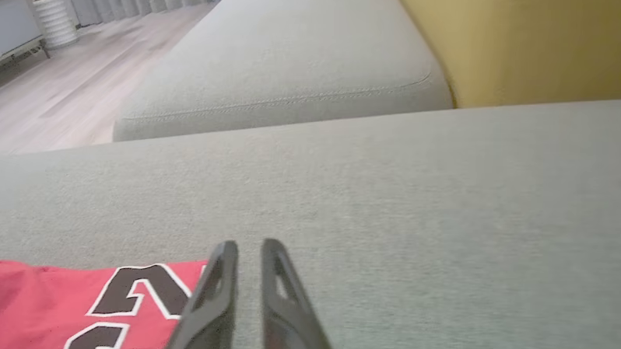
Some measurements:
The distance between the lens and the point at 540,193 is 27.9cm.
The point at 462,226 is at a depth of 25.5cm.
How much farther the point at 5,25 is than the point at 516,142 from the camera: 202.6cm.
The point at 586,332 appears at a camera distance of 19.2cm.
